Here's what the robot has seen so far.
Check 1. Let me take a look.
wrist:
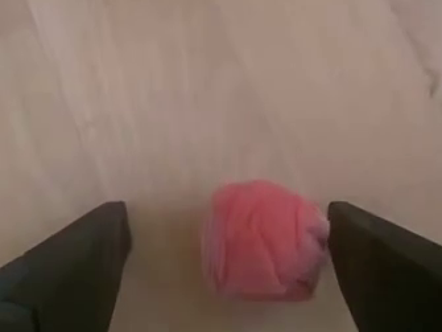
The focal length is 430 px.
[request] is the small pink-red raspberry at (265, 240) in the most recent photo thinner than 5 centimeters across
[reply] Yes.
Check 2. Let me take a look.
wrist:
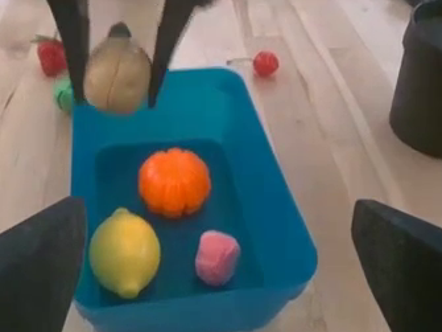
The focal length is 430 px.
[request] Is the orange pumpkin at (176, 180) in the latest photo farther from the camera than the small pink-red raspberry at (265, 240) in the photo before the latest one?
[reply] Yes.
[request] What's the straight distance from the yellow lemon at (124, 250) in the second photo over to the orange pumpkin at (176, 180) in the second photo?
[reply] Around 6.7 centimeters.
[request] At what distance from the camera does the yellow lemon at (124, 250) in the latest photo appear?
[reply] Around 24.9 centimeters.
